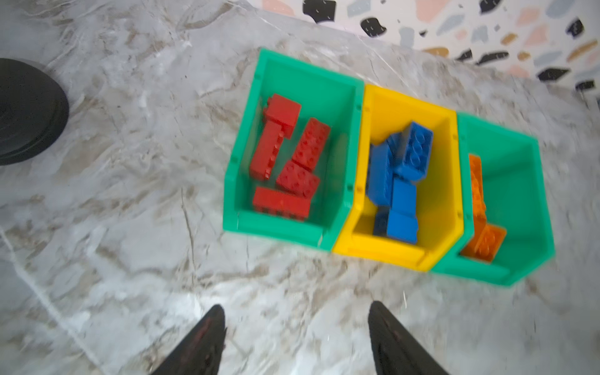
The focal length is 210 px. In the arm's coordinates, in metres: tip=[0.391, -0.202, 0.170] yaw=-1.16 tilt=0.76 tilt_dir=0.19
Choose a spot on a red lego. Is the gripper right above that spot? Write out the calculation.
Red lego: at (272, 138)
Where the gripper would land: (268, 279)
Offset right in the picture ≈ -0.004 m
Offset up in the picture ≈ 0.151 m
Picture right, in the arm's axes = (cos(yaw), sin(yaw)) = (cos(-1.16), sin(-1.16)) = (0.399, -0.917)
Picture up, in the arm's axes = (-sin(yaw), cos(yaw)) = (0.917, 0.399)
Move = offset right * picture right + offset up * picture up = -0.004 * (0.399, -0.917) + 0.151 * (0.917, 0.399) = (0.137, 0.064) m
New position = tip + move = (0.391, -0.202) + (0.137, 0.064) = (0.528, -0.138) m
Length of the move = sqrt(0.137^2 + 0.064^2) = 0.151 m
Lined up (within 0.02 m)? 0.151 >= 0.02, so no
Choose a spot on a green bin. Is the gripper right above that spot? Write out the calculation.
Green bin: at (328, 92)
Where the gripper would land: (268, 279)
Offset right in the picture ≈ 0.059 m
Offset up in the picture ≈ 0.200 m
Picture right, in the arm's axes = (cos(yaw), sin(yaw)) = (cos(-1.16), sin(-1.16)) = (0.399, -0.917)
Picture up, in the arm's axes = (-sin(yaw), cos(yaw)) = (0.917, 0.399)
Move = offset right * picture right + offset up * picture up = 0.059 * (0.399, -0.917) + 0.200 * (0.917, 0.399) = (0.207, 0.026) m
New position = tip + move = (0.391, -0.202) + (0.207, 0.026) = (0.598, -0.176) m
Length of the move = sqrt(0.207^2 + 0.026^2) = 0.209 m
Lined up (within 0.02 m)? 0.209 >= 0.02, so no
